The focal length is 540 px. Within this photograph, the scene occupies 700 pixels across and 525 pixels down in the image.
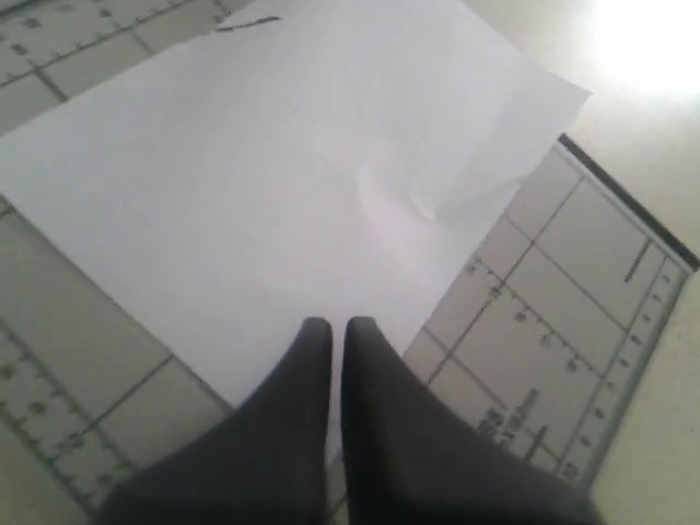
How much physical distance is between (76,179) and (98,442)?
0.061 m

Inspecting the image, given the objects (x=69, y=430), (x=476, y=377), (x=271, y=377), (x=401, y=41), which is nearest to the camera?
(x=271, y=377)

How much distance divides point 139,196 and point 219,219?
0.020 metres

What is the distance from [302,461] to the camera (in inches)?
2.48

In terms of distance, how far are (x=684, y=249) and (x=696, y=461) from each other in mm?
71

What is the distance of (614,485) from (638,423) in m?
0.021

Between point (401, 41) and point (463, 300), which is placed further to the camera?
point (401, 41)

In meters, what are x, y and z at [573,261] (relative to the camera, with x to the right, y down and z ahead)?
(0.072, 0.008, 0.173)

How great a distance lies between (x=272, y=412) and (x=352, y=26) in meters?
0.146

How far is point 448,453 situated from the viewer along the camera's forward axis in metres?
0.066

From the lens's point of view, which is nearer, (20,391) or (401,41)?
(20,391)

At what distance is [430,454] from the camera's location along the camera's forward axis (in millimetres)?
66

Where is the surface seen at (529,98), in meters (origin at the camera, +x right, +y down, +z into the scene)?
(0.067, -0.052, 0.201)

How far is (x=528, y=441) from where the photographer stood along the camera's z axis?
14.3 centimetres

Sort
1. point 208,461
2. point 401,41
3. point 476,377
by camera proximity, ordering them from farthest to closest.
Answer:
point 401,41 → point 476,377 → point 208,461

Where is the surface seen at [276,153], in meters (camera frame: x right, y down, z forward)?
(-0.020, -0.024, 0.153)

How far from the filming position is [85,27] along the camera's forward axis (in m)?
0.151

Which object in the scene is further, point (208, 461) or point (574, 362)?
point (574, 362)

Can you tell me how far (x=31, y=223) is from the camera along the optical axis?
12.4 centimetres

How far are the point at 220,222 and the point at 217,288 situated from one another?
0.018 m

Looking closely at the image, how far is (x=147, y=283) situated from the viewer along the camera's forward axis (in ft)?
0.416

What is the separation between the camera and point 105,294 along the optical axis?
0.123 meters

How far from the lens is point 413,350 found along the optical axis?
14.2 centimetres
